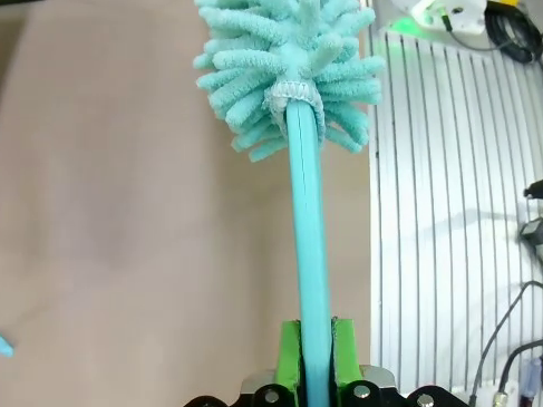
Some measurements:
[INFO] more distant of point column 254, row 27 / point column 74, row 11: point column 74, row 11
[INFO] more distant of point column 439, row 50 / the handle at column 310, row 233: point column 439, row 50
[INFO] more distant of point column 26, row 87 / point column 462, row 174: point column 462, row 174
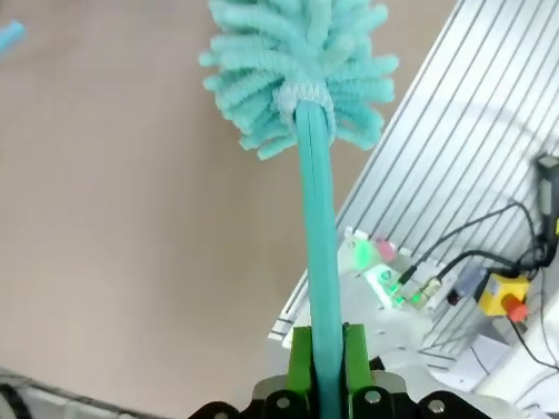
[INFO] more distant of point column 275, row 266 / the duster handle at column 319, row 249: point column 275, row 266
[INFO] more distant of point column 40, row 83 / point column 76, row 342: point column 76, row 342
[INFO] more distant of point column 156, row 81 / point column 408, row 341: point column 408, row 341
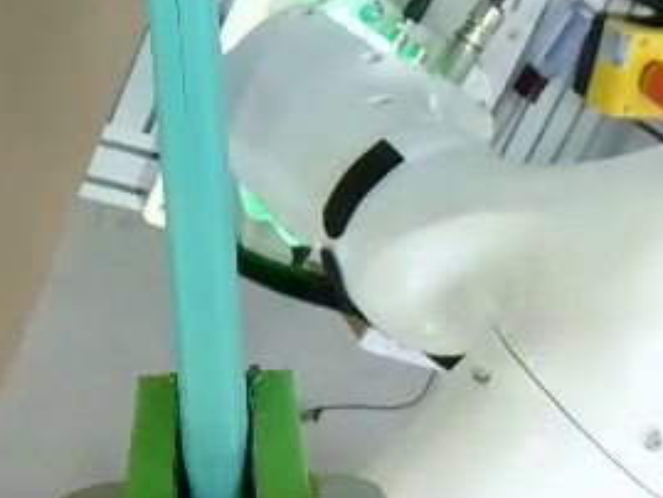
[INFO] more distant of point column 634, row 181 / the duster handle at column 198, row 181: point column 634, row 181
[INFO] more distant of point column 296, row 168 / point column 651, row 218: point column 296, row 168
[INFO] more distant of point column 595, row 454 / point column 481, row 8: point column 481, row 8
